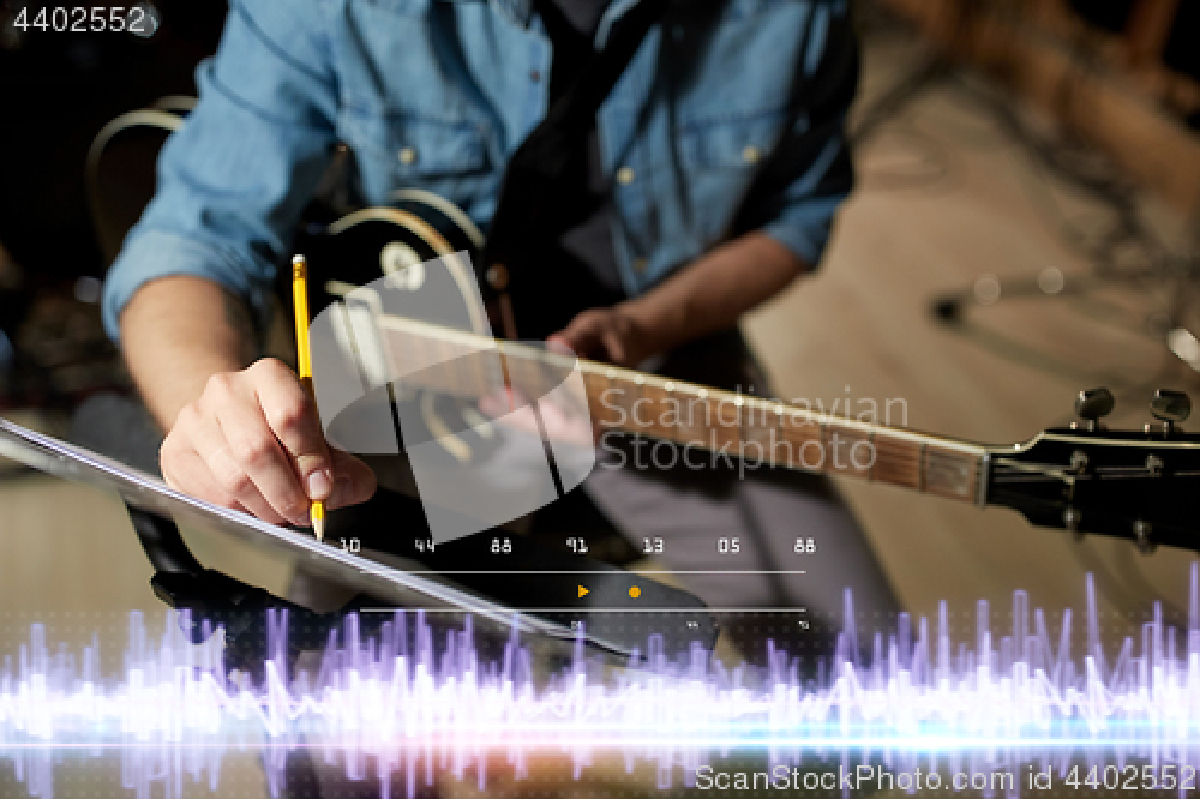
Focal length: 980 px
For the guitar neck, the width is 4.1 cm.
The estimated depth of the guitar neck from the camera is 70.9 cm.
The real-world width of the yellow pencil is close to 0.7 cm.
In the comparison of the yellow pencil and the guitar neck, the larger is the guitar neck.
